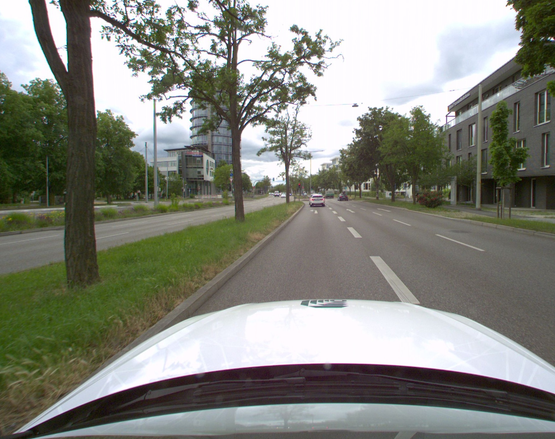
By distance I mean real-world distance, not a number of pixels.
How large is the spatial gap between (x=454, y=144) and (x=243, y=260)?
130 ft

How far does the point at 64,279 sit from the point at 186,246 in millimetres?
2548

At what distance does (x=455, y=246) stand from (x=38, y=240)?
15604 mm

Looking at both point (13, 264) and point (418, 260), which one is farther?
point (13, 264)

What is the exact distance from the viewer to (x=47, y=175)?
3823cm

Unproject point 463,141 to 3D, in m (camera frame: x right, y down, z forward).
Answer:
(23.94, -9.80, 32.06)

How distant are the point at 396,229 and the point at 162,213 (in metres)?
23.3

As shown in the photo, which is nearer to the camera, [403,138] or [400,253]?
[400,253]

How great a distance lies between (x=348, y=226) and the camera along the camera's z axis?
12.7 meters

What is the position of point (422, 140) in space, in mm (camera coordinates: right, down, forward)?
(12822, -6857, 22624)

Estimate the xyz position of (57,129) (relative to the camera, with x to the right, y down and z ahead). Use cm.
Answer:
(-2615, -1098, 3776)

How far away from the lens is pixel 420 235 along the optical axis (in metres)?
9.56

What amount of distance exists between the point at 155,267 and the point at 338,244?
4937 millimetres

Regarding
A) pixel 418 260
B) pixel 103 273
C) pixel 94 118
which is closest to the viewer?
pixel 94 118

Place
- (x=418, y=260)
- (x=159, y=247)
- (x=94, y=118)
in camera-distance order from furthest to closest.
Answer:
(x=159, y=247)
(x=418, y=260)
(x=94, y=118)

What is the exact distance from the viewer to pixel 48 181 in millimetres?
38536

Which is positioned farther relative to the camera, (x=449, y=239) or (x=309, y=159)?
(x=309, y=159)

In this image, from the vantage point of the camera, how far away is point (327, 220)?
630 inches

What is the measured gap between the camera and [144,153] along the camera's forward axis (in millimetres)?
57391

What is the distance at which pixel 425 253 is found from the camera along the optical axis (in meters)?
6.76

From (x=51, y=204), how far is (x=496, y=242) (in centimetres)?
4844

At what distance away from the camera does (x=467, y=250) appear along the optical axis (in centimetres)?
679

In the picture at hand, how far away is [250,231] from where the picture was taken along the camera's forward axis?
396 inches
